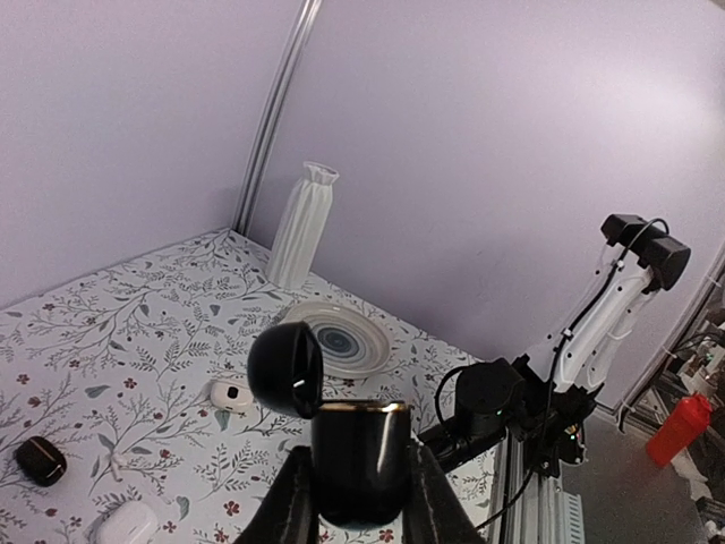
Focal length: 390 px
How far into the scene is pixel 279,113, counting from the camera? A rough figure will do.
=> 818 millimetres
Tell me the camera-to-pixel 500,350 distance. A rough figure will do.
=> 786 millimetres
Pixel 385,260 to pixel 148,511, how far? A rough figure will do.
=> 656 millimetres
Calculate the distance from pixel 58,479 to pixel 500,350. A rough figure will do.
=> 798 millimetres
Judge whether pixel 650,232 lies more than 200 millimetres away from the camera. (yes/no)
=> yes
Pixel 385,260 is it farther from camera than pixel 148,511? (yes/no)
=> yes
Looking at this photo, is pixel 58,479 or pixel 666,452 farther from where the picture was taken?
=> pixel 666,452
